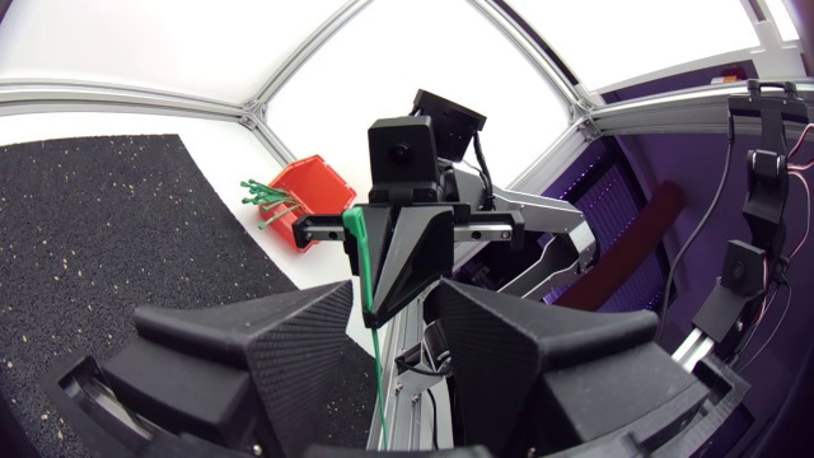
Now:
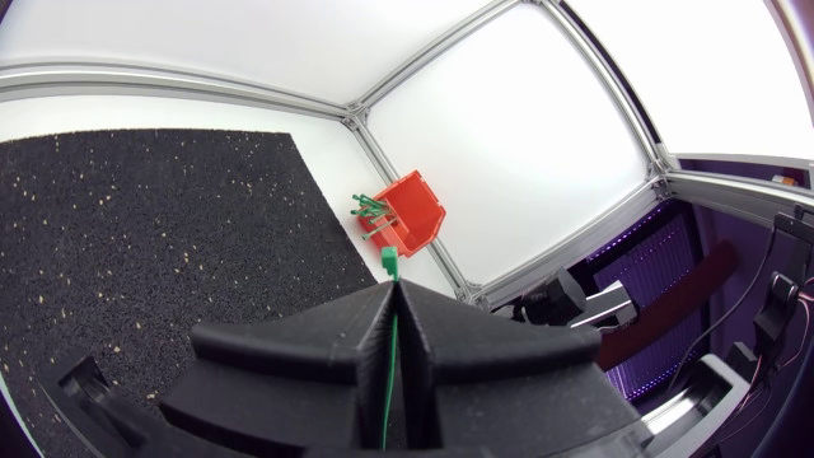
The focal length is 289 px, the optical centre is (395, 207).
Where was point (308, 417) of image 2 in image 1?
on the gripper
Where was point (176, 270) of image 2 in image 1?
[55, 277]
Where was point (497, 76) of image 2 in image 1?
[392, 47]
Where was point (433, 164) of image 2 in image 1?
[337, 148]
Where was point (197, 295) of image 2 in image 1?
[76, 303]
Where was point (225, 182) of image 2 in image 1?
[106, 185]
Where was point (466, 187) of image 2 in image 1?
hidden
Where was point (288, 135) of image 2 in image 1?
[175, 136]
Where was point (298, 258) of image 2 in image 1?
[186, 258]
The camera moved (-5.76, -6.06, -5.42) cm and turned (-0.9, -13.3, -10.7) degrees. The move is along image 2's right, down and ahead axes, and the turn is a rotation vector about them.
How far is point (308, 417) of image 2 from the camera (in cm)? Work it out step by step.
In image 1: it moves with the camera, so can't triangulate
Depth ~ 3.1 cm
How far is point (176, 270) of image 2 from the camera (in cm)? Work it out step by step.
In image 1: (55, 277)
Lens distortion: too large to triangulate
Depth ~ 23.7 cm
